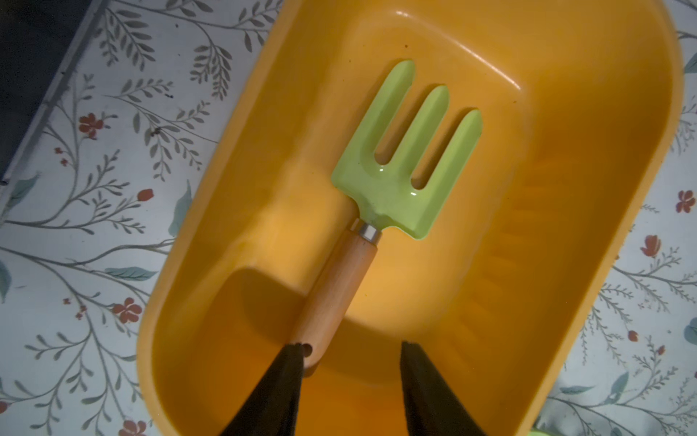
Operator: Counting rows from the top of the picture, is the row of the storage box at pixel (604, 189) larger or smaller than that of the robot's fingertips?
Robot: smaller
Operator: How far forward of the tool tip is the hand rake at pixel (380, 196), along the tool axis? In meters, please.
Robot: roughly 0.080m
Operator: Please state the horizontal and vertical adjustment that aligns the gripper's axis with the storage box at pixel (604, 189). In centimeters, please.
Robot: right 12.4cm and up 4.6cm
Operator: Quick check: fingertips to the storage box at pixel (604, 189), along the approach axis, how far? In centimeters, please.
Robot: roughly 4.8cm
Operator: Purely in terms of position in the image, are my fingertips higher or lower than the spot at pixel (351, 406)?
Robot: higher
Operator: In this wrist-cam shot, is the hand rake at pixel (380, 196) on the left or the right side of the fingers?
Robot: right
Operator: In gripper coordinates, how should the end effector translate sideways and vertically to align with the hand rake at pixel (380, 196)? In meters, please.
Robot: right 0.021m and up 0.030m
